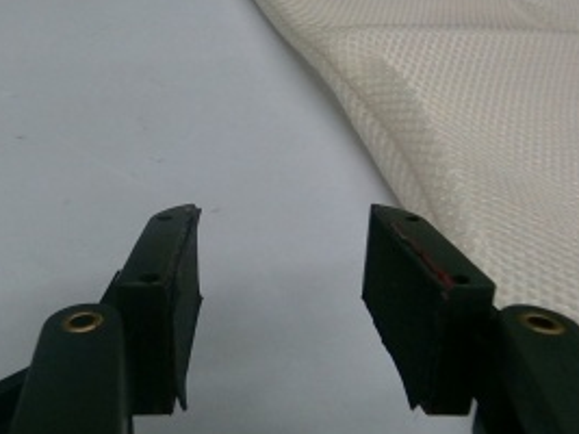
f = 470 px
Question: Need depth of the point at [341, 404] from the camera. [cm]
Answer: about 13.6 cm

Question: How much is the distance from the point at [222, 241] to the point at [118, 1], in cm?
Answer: about 16.3 cm

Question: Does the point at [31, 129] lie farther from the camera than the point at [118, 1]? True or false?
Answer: false

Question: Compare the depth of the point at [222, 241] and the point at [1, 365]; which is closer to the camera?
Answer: the point at [1, 365]

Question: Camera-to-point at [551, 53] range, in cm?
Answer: about 25.3 cm

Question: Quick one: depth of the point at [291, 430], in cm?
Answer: about 12.8 cm

